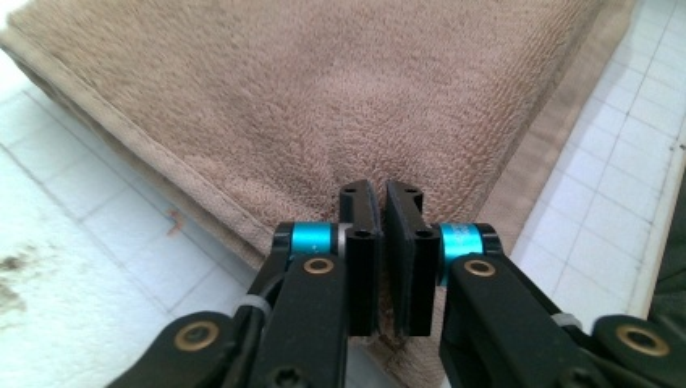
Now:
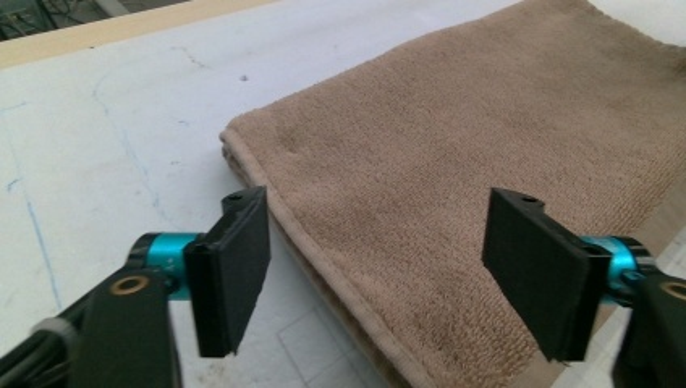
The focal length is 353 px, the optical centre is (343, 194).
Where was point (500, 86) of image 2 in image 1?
out of view
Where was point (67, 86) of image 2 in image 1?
out of view
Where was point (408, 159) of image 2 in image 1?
out of view
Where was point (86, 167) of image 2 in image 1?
out of view
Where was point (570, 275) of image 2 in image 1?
on the gripper
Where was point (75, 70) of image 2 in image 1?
out of view
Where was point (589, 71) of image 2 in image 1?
out of view
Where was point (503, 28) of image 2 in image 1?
out of view
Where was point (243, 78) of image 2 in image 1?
out of view
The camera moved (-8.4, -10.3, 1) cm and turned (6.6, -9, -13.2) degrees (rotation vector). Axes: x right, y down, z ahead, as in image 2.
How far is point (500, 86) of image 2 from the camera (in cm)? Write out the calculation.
Same point in image 1: out of view, so can't triangulate
Estimated depth: about 23.4 cm
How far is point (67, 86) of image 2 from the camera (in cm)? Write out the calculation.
Same point in image 1: out of view, so can't triangulate
Estimated depth: about 23.7 cm
